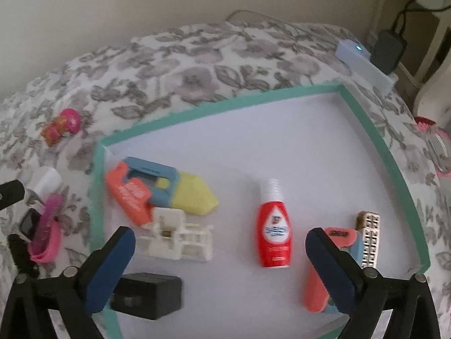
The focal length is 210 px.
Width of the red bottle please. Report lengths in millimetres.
Approximately 26mm.

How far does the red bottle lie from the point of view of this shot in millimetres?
Approximately 147mm.

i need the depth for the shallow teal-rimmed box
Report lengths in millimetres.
Approximately 204mm.

